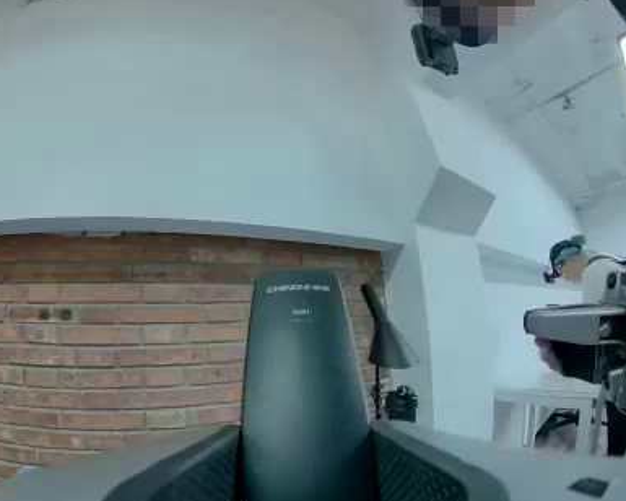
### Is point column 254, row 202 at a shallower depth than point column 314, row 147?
yes

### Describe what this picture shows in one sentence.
A dark gripper points toward a brick wall with a lamp beside it, while a person wearing a head-mounted device stands on the right in a white room.

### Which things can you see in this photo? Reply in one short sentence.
I can see a dark gripper, a brick wall, a desk lamp, a white table and a person wearing head-mounted gear.

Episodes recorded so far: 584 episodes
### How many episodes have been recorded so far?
584 episodes

